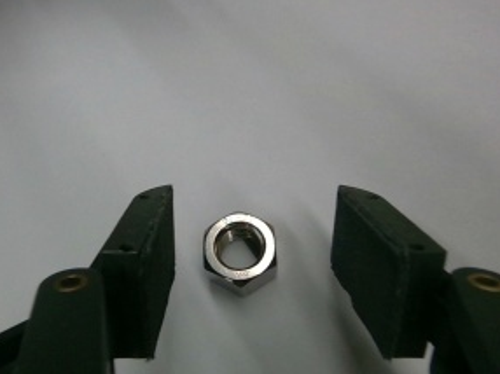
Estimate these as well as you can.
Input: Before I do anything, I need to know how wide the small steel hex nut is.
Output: About 2.0 cm, judging by the image.
